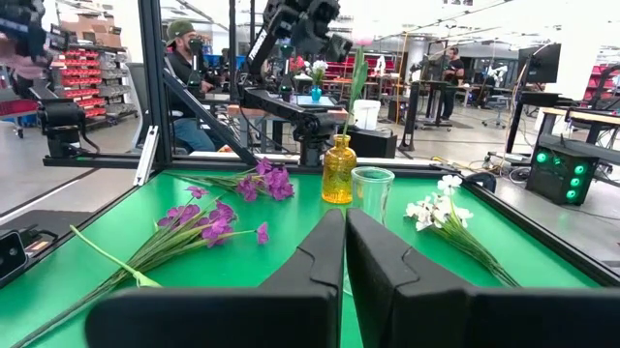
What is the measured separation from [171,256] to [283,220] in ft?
0.603

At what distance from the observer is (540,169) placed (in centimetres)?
305.2

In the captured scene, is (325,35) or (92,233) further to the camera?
(325,35)

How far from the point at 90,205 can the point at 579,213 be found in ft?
13.180

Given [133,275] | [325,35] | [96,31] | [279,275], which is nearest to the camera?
[279,275]

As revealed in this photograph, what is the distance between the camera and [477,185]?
709 mm

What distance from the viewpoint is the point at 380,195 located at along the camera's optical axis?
0.320 m

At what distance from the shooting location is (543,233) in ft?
1.631

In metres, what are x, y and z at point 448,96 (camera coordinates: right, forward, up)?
(2.346, 5.222, 1.259)

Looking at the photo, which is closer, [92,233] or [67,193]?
[92,233]

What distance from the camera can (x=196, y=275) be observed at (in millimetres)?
378

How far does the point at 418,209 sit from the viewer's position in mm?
538

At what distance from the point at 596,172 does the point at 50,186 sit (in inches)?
200.36

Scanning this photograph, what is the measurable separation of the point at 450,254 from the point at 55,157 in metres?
0.875

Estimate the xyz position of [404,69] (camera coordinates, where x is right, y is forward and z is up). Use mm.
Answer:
(1545, 4999, 1638)

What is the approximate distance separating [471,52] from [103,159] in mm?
5561

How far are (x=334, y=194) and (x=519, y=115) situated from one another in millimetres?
3864

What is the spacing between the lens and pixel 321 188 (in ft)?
2.228

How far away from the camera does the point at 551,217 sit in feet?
8.309

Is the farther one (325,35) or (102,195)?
(102,195)

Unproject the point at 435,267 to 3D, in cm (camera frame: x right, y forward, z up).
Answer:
(2.6, 6.4, -2.0)

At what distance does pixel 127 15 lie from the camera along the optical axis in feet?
15.371

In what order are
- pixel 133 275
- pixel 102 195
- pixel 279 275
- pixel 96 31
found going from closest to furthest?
pixel 279 275
pixel 133 275
pixel 102 195
pixel 96 31
